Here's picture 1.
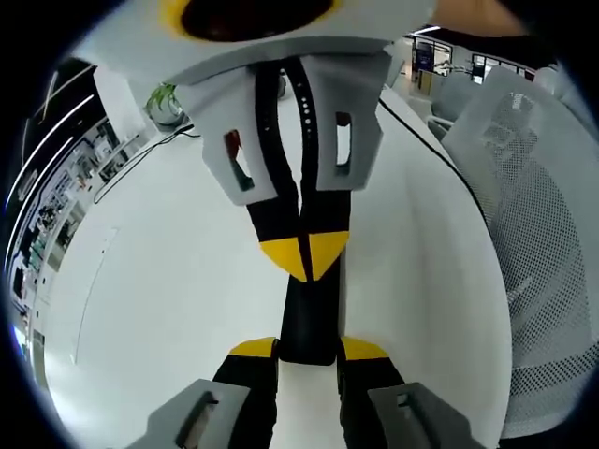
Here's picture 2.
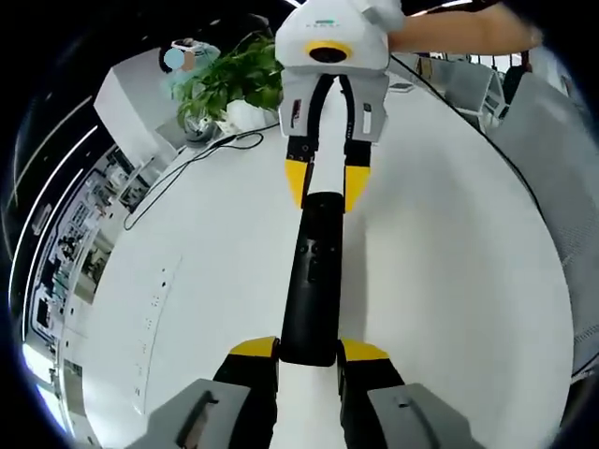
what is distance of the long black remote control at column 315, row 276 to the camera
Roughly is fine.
13 centimeters
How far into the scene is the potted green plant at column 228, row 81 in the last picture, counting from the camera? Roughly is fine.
35 centimeters
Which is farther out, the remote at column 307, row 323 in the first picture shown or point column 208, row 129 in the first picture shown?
The remote at column 307, row 323 in the first picture shown
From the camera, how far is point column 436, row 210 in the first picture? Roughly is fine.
18 centimeters
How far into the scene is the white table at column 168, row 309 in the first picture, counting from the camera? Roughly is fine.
15 centimeters
